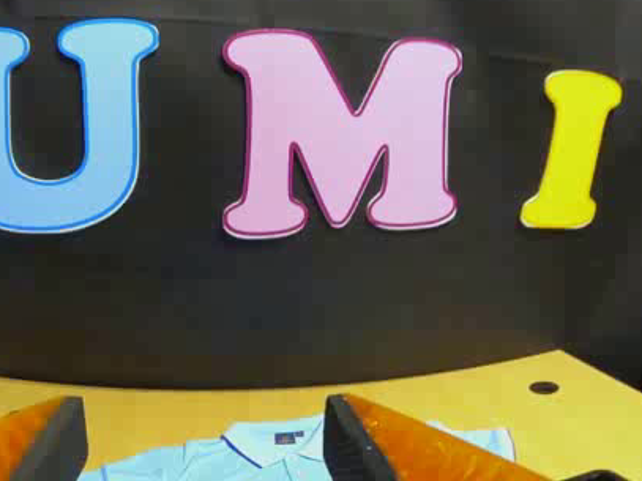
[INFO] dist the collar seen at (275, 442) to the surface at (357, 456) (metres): 0.594
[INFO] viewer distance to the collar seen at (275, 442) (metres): 0.658
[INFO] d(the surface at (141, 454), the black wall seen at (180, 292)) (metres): 0.269
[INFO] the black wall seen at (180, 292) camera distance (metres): 0.703
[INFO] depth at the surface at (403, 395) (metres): 0.819
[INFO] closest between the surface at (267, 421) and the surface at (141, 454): surface at (141, 454)
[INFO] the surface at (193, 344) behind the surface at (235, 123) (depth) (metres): 0.109
